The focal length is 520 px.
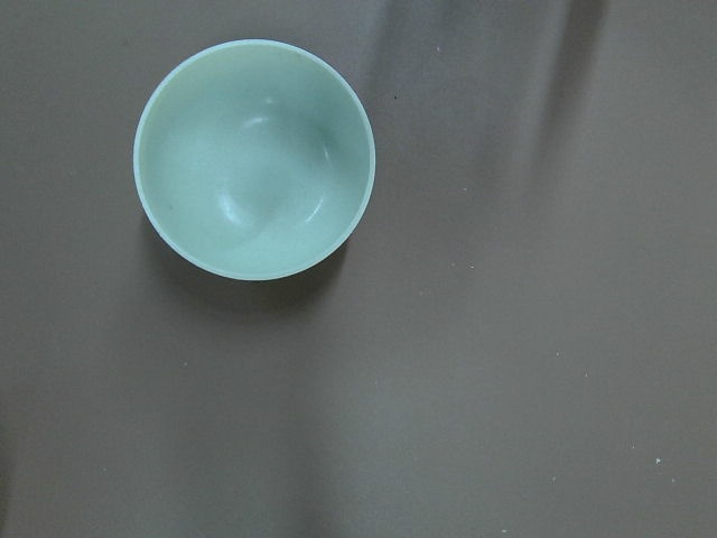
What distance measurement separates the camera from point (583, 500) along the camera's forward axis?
1.148ft

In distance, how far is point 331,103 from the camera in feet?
1.01

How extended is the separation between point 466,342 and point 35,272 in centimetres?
29.0

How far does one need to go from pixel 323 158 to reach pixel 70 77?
17.7 centimetres

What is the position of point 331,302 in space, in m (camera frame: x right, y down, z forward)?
(-0.019, 0.023, 0.347)

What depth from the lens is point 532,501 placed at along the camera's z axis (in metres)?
0.35

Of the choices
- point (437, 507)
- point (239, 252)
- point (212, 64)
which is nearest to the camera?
point (212, 64)

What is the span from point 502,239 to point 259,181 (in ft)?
0.55

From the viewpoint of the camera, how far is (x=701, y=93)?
355 mm

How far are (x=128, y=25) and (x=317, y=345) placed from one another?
0.25 meters

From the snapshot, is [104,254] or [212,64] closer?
[212,64]

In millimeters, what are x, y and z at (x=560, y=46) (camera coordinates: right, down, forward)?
(137, -151, 353)

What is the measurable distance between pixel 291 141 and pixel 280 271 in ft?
0.32

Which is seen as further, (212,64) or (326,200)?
(326,200)

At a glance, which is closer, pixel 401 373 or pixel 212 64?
pixel 212 64

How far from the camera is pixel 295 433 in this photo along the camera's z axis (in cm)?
34.5

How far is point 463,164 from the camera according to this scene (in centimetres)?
35.0

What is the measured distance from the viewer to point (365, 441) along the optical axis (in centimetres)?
34.6

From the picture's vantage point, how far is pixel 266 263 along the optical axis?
1.009 ft

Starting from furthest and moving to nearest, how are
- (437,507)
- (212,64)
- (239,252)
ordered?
(437,507) > (239,252) > (212,64)

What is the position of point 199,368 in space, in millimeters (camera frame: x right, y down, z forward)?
(-106, 67, 343)

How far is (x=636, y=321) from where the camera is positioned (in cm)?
35.2

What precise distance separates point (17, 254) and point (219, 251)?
0.467 ft
